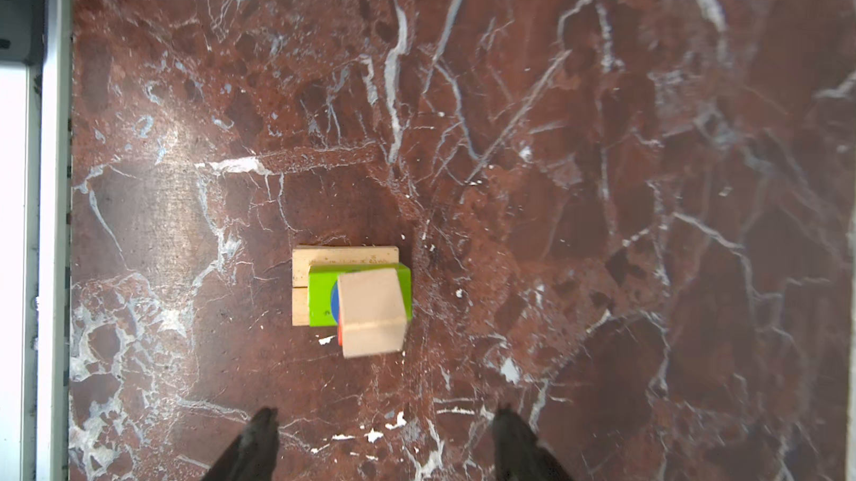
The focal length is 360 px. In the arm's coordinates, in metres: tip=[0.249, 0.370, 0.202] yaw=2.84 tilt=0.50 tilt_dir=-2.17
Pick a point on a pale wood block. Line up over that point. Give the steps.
Pale wood block: at (375, 320)
Spot straight below the gripper: (353, 340)
Offset right in the picture ≈ 0.010 m
Offset up in the picture ≈ 0.009 m
Picture right, in the arm's axes = (cos(yaw), sin(yaw)) = (cos(2.84), sin(2.84)) = (-0.955, 0.297)
Picture up, in the arm's axes = (-sin(yaw), cos(yaw)) = (-0.297, -0.955)
Move = offset right × picture right + offset up × picture up = 0.010 × (-0.955, 0.297) + 0.009 × (-0.297, -0.955) = (-0.012, -0.006) m
New position = tip + move = (0.249, 0.370) + (-0.012, -0.006) = (0.237, 0.364) m
Distance to move = √((-0.012)² + (-0.006)²) = 0.013 m
Lined up before the move (within 0.02 m)? 0.013 < 0.02, so yes
